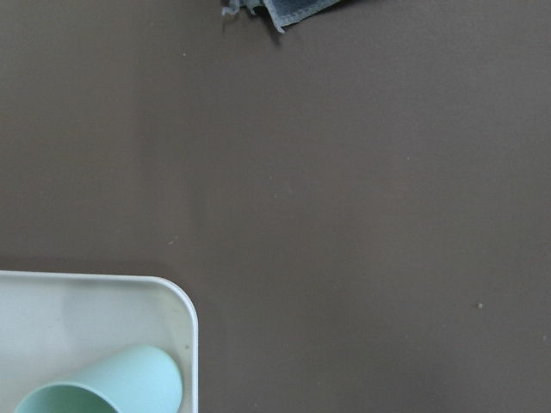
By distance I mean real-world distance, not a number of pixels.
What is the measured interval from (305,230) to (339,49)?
0.121 meters

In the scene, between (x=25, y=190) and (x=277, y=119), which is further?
(x=25, y=190)

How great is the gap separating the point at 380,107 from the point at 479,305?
0.461 ft

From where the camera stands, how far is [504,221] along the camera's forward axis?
246 millimetres

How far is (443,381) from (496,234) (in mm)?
100

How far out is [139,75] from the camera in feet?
0.928

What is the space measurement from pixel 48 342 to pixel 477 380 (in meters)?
0.304

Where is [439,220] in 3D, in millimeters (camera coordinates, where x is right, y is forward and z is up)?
(103, 253, -10)

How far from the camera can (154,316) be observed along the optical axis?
0.939 ft

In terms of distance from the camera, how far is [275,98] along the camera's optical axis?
0.267 m

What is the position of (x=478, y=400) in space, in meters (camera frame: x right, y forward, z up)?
(0.128, 0.252, -0.124)

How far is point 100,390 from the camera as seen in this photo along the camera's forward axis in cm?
22.1

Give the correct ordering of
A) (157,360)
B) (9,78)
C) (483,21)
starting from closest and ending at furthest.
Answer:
1. (483,21)
2. (157,360)
3. (9,78)

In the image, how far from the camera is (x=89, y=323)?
29.5cm

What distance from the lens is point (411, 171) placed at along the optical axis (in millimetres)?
254

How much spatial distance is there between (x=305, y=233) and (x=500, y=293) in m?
0.127

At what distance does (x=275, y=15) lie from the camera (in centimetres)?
25.6

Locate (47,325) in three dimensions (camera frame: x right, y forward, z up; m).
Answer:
(-0.173, 0.300, -0.091)

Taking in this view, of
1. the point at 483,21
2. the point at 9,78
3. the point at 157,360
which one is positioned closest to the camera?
the point at 483,21

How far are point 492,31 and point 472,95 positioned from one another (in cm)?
4.1

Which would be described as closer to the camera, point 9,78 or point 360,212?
point 360,212

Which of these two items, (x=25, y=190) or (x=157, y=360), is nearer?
(x=157, y=360)

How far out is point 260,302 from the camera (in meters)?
0.274
